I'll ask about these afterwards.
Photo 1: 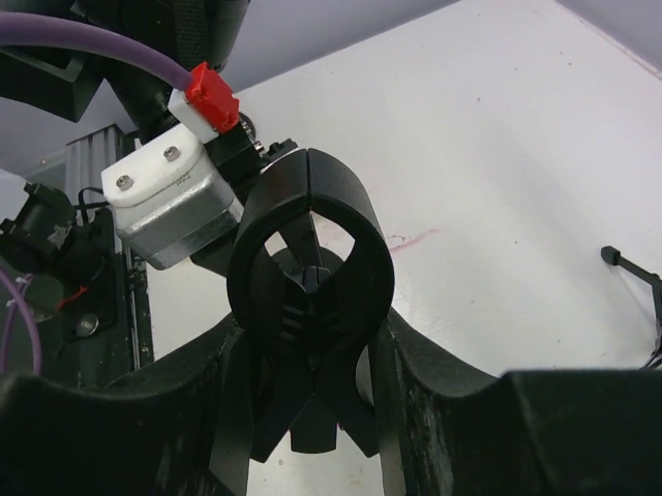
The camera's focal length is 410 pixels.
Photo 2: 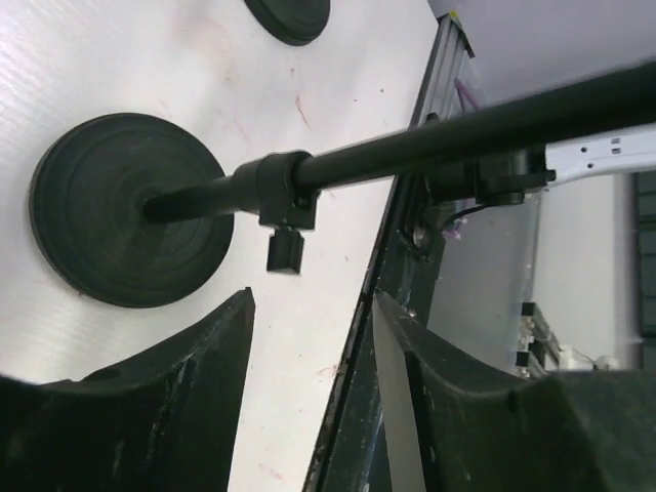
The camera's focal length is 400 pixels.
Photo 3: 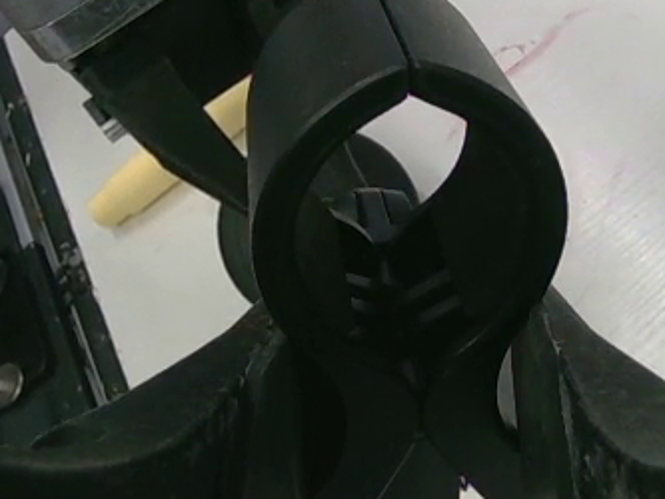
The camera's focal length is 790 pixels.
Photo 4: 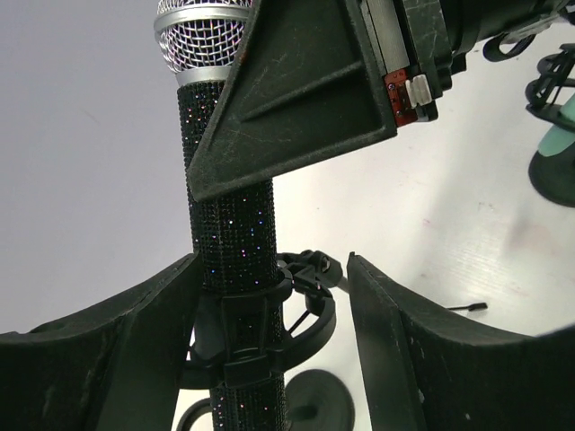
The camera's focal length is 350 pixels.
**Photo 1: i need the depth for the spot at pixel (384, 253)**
0.107 m.

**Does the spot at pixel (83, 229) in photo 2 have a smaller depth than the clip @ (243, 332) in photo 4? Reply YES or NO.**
NO.

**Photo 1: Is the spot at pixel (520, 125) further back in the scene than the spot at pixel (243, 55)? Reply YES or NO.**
NO.

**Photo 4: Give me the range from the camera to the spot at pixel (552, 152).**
0.324 m.

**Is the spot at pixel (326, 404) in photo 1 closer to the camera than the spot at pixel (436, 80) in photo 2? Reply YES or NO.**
YES.

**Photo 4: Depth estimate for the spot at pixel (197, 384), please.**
0.146 m.

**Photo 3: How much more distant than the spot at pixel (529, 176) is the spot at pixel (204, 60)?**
0.130 m.

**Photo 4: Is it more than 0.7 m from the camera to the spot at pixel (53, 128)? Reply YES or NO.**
NO.

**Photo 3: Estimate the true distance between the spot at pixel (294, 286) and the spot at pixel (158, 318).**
0.426 m.

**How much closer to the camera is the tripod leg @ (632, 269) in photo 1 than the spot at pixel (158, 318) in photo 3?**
0.154 m.

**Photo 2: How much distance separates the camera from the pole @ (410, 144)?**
0.105 m.

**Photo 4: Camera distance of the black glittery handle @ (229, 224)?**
0.150 m.

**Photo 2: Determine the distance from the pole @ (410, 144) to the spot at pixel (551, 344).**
1.089 m.

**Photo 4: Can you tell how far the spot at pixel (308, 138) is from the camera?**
0.124 m.

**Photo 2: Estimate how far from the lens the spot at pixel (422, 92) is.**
0.566 m.

